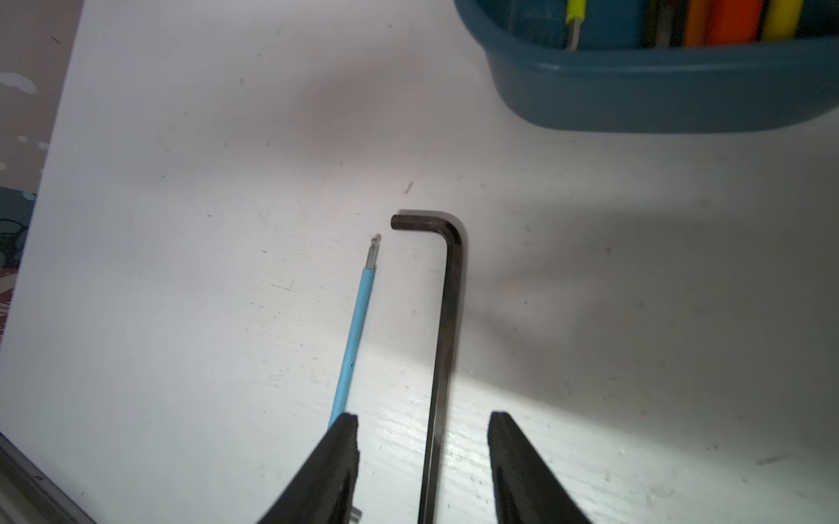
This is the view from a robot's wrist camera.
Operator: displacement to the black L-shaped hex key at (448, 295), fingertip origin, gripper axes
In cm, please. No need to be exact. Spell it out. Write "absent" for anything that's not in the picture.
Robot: One centimetre to the right, then zero centimetres up, then seven centimetres forward.
